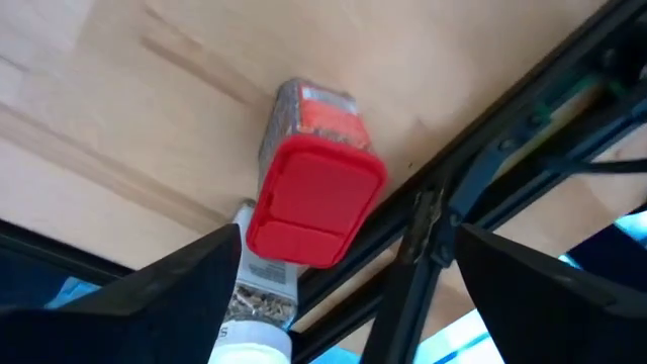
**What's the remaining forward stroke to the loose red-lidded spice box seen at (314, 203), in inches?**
~1.5 inches

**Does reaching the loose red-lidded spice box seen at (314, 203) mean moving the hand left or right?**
left

